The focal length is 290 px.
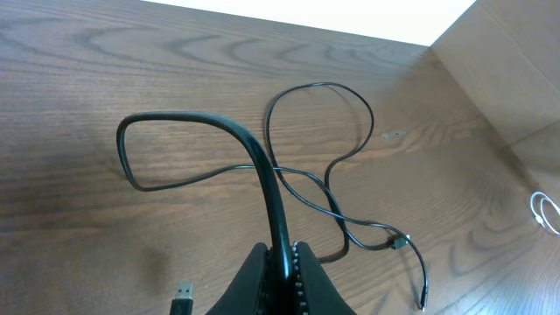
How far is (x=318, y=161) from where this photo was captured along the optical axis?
17.22 inches

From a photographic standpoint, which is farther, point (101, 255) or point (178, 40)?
point (178, 40)

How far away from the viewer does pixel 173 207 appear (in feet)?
0.990

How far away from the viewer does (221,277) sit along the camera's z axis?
28.8cm

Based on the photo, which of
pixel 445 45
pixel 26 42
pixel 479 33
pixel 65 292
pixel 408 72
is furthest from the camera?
pixel 445 45

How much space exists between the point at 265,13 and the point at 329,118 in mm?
255

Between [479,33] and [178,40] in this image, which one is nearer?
[178,40]

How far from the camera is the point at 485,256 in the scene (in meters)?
0.509

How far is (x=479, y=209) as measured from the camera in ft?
1.902

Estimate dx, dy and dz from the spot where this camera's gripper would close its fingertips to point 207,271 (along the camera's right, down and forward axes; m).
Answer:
(-0.074, 0.081, 0.190)

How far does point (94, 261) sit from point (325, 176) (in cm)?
29.8

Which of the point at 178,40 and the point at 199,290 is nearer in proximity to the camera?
the point at 199,290

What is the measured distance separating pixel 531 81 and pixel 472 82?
0.476 feet

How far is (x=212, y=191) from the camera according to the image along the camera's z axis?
1.091 ft

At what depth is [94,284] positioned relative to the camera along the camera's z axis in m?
0.239

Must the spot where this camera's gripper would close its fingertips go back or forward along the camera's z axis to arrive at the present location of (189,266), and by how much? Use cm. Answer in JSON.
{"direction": "forward", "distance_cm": 18.5}

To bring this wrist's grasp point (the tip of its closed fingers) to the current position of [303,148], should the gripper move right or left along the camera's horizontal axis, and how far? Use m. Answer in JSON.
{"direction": "right", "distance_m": 0.033}

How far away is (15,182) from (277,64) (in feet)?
1.316

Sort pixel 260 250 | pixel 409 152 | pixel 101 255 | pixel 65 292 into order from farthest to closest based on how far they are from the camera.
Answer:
pixel 409 152 > pixel 101 255 > pixel 65 292 > pixel 260 250

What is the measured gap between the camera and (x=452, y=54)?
3.027 ft

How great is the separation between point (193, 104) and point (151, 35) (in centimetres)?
13.2

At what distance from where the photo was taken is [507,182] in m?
0.705

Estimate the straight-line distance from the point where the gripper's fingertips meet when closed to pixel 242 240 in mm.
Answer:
236

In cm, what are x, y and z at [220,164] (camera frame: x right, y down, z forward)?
(-7.7, 0.9, 35.5)

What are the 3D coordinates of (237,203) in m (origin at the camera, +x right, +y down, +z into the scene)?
(-0.053, 0.054, 0.339)

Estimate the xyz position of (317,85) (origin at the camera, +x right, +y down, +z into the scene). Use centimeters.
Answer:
(6.6, -13.8, 54.1)

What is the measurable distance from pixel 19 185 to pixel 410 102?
0.715 meters
